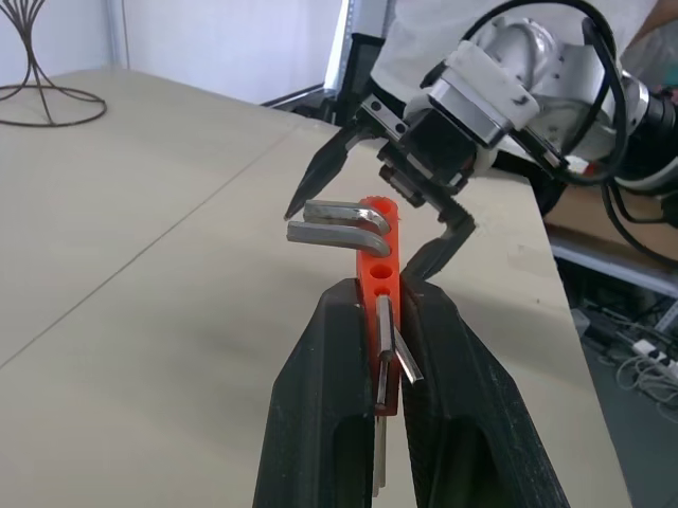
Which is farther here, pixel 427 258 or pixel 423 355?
pixel 427 258

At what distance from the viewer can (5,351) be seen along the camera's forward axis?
257 millimetres

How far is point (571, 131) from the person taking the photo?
26.0 centimetres

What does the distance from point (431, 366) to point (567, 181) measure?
237 millimetres

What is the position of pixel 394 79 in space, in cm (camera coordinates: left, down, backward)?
(-10.0, -31.9, -74.6)

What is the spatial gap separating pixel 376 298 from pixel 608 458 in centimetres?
28.5

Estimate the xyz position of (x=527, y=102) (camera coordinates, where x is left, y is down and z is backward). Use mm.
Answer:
(-99, -82, -217)

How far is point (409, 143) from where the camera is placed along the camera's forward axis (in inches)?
9.25

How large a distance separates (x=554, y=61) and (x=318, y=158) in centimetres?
14.9

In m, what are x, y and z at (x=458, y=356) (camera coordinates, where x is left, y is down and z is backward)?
(-0.019, 0.016, -0.068)

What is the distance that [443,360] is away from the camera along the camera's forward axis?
6.7 cm

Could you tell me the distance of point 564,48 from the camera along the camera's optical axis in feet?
0.79

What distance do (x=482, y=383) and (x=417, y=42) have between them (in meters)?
0.75

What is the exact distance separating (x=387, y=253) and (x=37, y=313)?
29.6 cm

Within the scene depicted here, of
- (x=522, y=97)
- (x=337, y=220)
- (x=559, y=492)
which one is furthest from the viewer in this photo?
(x=522, y=97)

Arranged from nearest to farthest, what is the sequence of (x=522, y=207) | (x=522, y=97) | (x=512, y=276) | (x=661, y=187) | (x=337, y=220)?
1. (x=337, y=220)
2. (x=522, y=97)
3. (x=661, y=187)
4. (x=512, y=276)
5. (x=522, y=207)

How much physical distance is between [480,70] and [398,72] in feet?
1.88

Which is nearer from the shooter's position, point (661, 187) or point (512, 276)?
point (661, 187)

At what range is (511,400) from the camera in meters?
0.06

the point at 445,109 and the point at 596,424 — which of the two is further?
the point at 596,424

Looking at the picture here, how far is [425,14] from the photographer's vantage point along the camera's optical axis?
0.68 m

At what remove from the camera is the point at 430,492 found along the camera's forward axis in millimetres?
67

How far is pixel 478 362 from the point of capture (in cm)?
6.8
